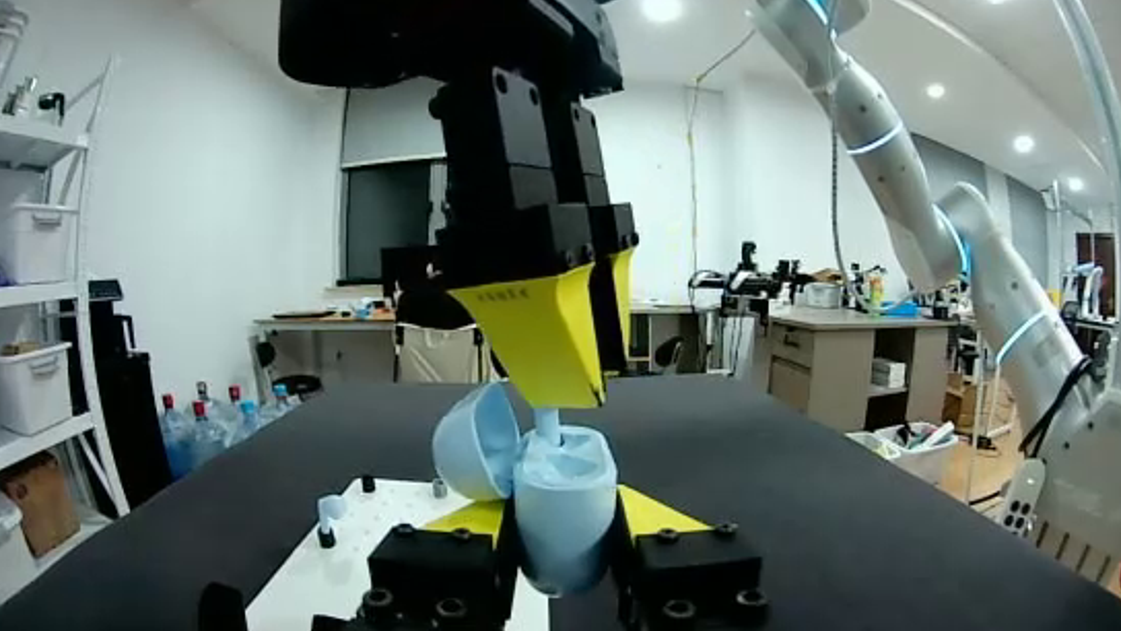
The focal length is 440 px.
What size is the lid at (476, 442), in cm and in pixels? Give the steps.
Actual span ≈ 2.8 cm
Edge pixels: (476, 388), (476, 500)
Span in pixels = 500 − 388 = 112 px
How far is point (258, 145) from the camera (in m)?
2.091
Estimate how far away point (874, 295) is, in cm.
180.9
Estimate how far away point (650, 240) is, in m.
2.858
